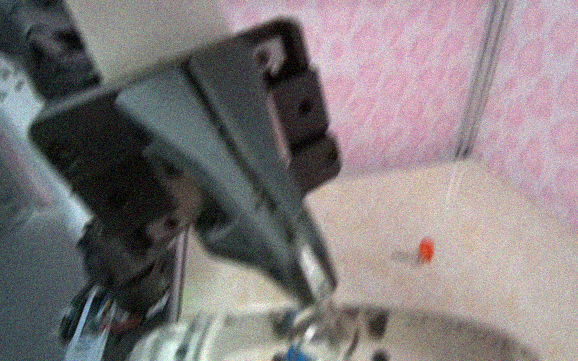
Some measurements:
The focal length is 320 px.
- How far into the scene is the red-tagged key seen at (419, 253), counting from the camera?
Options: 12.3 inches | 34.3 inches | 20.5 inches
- 20.5 inches
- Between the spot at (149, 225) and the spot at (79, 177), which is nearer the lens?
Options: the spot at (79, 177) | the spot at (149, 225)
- the spot at (79, 177)
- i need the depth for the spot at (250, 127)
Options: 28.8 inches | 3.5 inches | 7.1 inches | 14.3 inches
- 3.5 inches
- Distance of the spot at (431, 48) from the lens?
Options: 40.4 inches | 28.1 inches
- 28.1 inches
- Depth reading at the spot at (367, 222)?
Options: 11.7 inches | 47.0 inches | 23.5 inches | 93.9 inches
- 23.5 inches
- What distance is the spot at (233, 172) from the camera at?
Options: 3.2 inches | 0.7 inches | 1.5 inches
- 3.2 inches
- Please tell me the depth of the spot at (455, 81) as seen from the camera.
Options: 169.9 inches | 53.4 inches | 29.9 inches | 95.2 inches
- 29.9 inches
